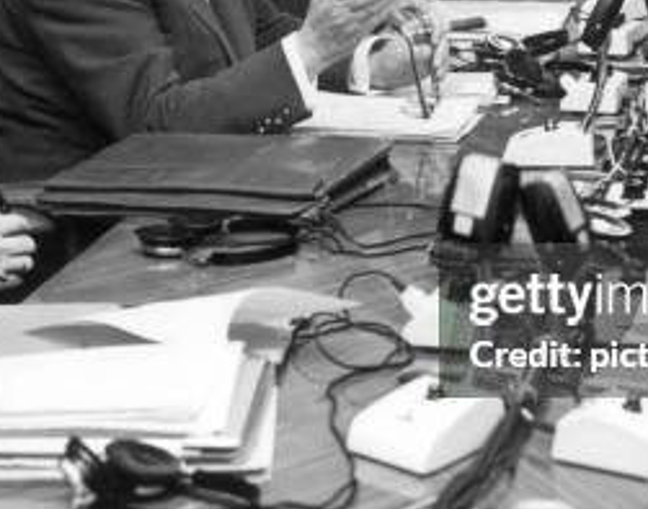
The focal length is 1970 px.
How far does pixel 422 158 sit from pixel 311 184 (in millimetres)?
431

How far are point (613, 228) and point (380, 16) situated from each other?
90 centimetres

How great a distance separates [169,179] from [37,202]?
0.64 feet

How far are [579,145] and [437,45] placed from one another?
62 cm

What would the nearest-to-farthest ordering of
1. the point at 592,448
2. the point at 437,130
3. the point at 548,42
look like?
the point at 592,448 < the point at 437,130 < the point at 548,42

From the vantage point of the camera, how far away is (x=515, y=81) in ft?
11.2

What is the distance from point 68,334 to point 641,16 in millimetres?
1941

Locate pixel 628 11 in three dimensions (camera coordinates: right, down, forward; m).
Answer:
(0.57, -0.45, 3.66)

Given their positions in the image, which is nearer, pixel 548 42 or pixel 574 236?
pixel 574 236

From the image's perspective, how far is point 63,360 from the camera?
1.81 m

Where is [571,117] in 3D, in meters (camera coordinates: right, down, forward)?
(0.40, -0.22, 3.18)

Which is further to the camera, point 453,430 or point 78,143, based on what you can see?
point 78,143

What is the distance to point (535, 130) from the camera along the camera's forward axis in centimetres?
287

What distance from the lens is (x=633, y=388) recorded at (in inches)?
74.6

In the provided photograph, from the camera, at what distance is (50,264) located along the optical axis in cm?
304

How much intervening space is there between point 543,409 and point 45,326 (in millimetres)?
521

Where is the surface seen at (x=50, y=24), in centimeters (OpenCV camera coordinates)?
(-44, -37, 318)

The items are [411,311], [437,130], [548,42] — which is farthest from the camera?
[548,42]

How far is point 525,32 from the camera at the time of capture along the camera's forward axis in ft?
12.9

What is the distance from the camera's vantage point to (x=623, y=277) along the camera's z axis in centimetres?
209

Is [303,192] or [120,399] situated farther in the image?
[303,192]

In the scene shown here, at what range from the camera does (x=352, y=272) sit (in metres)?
2.31

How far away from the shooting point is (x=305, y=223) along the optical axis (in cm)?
249
